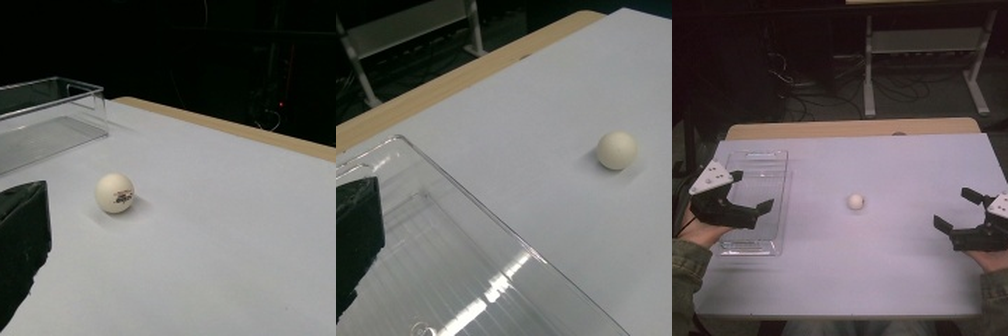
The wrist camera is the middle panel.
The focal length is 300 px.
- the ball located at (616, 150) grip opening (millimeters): 41
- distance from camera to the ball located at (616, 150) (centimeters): 29.7
